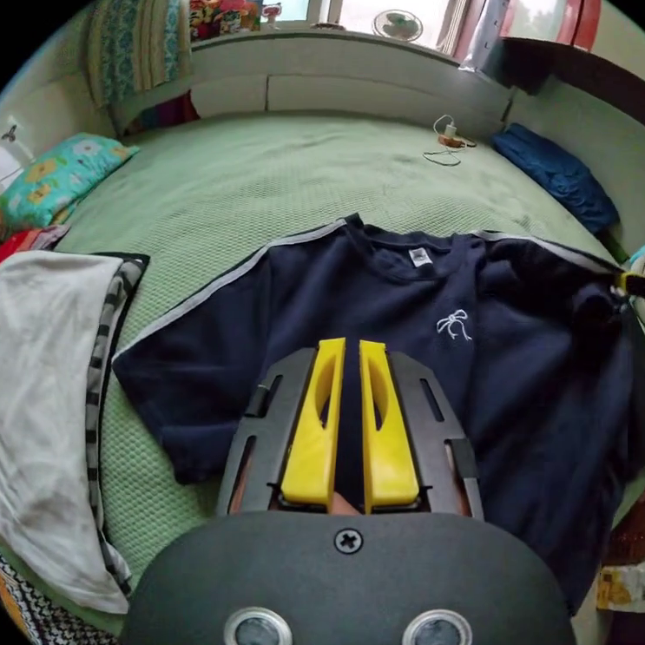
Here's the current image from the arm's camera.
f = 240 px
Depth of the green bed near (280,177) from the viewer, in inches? 18 in
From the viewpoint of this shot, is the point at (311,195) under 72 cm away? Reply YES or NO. YES
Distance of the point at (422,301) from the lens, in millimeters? 275 mm
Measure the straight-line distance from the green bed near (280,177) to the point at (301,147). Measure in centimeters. 25 cm
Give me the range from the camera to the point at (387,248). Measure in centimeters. 32 cm
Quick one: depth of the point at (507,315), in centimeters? 26 cm
